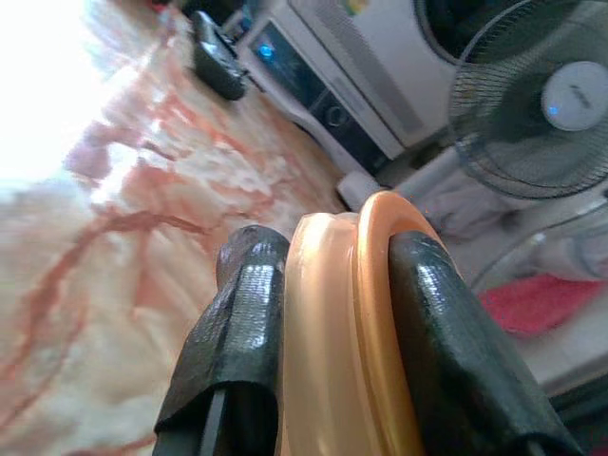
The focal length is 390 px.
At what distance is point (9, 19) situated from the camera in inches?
10.48

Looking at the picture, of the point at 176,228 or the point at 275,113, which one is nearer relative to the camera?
the point at 176,228

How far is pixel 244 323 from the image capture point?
0.208 ft

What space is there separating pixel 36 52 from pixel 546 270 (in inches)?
36.35

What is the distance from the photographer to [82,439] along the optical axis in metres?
0.147

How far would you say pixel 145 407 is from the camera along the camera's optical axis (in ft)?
0.580

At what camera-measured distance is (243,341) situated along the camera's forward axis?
6.0cm

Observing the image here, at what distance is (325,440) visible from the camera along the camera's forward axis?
65 mm

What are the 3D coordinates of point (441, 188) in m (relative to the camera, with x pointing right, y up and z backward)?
(0.356, 0.104, -1.034)

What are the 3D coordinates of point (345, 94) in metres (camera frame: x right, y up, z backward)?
(0.092, 0.341, -0.984)

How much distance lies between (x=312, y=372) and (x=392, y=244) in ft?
0.113

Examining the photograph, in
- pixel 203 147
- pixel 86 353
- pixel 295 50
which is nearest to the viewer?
pixel 86 353

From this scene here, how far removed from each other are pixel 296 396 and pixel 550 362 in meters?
0.929

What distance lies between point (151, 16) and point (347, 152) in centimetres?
65.0

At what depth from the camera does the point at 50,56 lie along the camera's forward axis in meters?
0.280

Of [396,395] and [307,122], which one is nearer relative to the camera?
[396,395]

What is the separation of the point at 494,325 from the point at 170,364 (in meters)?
0.183

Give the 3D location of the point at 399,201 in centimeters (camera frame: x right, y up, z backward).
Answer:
(2.6, 0.7, -11.1)

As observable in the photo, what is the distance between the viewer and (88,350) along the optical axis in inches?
6.70

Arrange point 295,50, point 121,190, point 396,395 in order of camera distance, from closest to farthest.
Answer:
point 396,395, point 121,190, point 295,50

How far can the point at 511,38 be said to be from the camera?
60.5 cm

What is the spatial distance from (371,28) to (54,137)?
0.818 meters

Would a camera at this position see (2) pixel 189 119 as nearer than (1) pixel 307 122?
Yes
